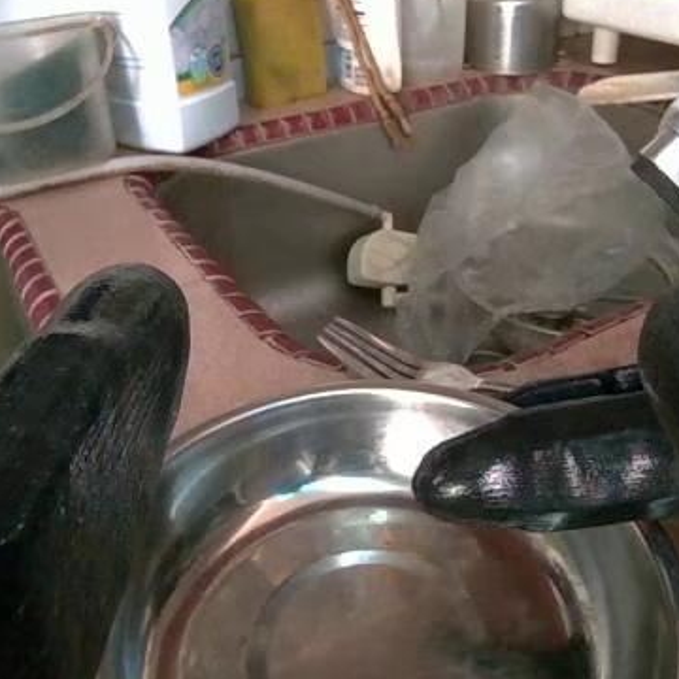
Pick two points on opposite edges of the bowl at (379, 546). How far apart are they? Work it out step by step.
Real size ≈ 13.3 cm
Endpoints: (155, 546), (668, 546)
Apparent size = 668 - 155 = 513 px
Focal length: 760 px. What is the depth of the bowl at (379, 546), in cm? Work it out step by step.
Depth = focal length * real size / apparent size = 760 * 13.3 / 513 = 19.7 cm
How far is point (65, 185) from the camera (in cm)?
47.6
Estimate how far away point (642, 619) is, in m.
0.181
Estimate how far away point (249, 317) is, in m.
0.331
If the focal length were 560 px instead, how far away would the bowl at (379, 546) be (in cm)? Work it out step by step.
Depth = focal length * real size / apparent size = 560 * 13.3 / 513 = 14.5 cm
